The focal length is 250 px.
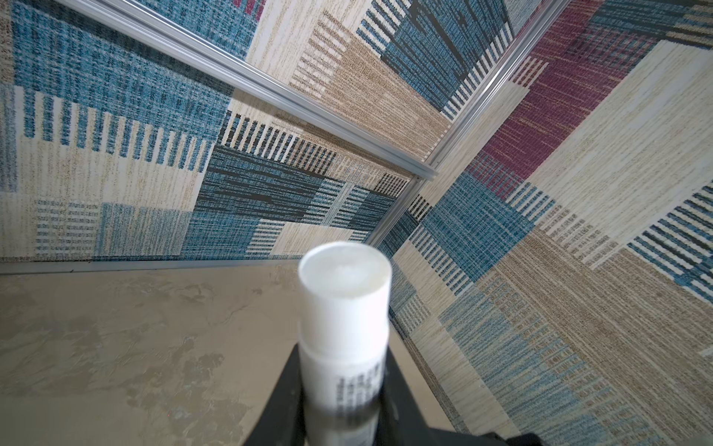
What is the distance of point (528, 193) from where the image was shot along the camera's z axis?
1.894ft

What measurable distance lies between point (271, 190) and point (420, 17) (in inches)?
16.56

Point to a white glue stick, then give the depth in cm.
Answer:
[345,294], 5.6 cm

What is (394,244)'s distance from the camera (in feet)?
2.725

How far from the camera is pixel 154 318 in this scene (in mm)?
413

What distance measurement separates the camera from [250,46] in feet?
1.183

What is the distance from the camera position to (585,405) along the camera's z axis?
48.3 cm

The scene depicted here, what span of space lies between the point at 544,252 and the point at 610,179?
0.173 meters

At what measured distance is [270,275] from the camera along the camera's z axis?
2.024 feet

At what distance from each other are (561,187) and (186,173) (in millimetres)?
751

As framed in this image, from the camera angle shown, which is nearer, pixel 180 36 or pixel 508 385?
pixel 180 36

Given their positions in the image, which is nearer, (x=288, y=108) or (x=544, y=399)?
(x=288, y=108)

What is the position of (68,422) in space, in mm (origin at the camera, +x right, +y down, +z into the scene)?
(-316, 224, 289)

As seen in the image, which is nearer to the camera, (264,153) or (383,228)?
(264,153)

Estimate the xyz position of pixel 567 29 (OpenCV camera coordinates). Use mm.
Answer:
(503, -386, 555)

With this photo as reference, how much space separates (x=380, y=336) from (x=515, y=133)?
71.5 centimetres

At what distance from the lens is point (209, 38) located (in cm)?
33.3

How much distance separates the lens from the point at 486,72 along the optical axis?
62.4cm
